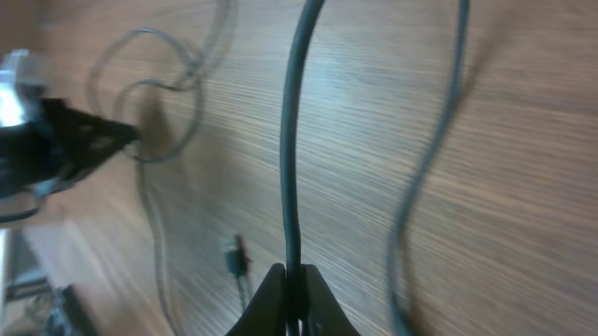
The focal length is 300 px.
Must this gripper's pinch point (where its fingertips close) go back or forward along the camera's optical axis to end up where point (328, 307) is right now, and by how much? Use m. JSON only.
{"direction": "back", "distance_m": 0.030}

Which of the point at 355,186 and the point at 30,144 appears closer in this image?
the point at 355,186

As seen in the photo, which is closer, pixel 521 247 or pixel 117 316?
pixel 521 247

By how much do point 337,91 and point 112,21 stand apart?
1.309 ft

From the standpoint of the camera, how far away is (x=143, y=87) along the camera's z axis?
361mm

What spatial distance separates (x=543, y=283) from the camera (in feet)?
0.42

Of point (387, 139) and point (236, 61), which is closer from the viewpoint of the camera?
point (387, 139)

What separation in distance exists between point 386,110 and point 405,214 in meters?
0.06

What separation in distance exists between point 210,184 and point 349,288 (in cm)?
15.4

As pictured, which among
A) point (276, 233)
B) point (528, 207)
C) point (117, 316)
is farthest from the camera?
point (117, 316)

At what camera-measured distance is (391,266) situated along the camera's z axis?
17.1 centimetres

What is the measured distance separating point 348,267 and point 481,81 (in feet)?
0.41

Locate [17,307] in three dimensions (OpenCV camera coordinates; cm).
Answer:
(-174.2, 87.8, 188.3)

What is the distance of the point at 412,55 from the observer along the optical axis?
0.16 m

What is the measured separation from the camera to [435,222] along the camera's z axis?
156 millimetres

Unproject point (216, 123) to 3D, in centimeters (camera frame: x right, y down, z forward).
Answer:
(-7.1, -3.9, 27.2)

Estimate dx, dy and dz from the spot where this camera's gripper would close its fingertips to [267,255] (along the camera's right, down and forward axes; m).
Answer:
(-0.021, 0.032, 0.136)

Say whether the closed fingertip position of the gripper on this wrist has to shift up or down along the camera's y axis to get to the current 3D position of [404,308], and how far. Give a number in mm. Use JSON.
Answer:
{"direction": "down", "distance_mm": 43}

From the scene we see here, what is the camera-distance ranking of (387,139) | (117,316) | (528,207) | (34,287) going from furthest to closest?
(34,287) > (117,316) > (387,139) > (528,207)

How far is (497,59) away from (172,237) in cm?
31.1

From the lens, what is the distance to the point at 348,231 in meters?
0.19

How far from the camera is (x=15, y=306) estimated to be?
1873mm

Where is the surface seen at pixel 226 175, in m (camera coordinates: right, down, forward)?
(-0.060, 0.007, 0.261)

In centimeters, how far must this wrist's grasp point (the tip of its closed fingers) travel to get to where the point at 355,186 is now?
10.0

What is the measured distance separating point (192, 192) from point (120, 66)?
0.24 meters

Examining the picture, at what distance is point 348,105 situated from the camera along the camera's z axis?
18.9 cm

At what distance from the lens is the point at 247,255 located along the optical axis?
0.804 feet
